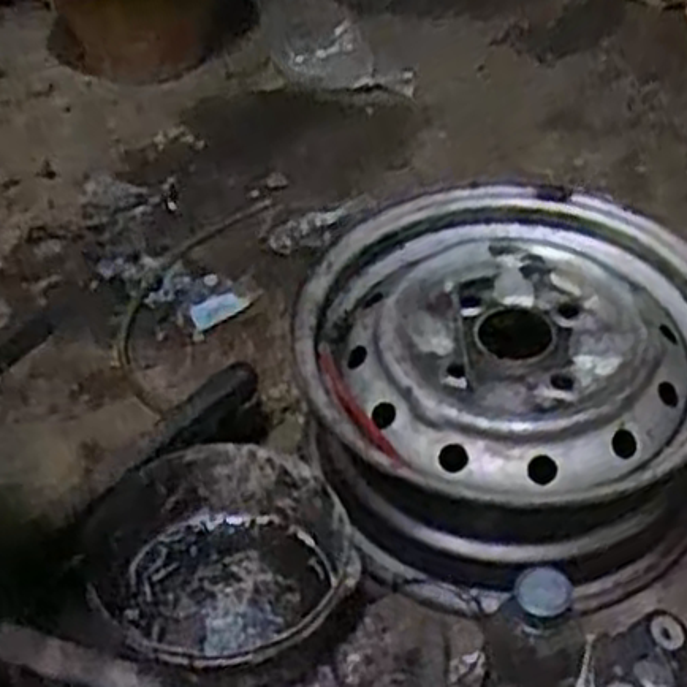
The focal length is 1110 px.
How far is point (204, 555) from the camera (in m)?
0.800
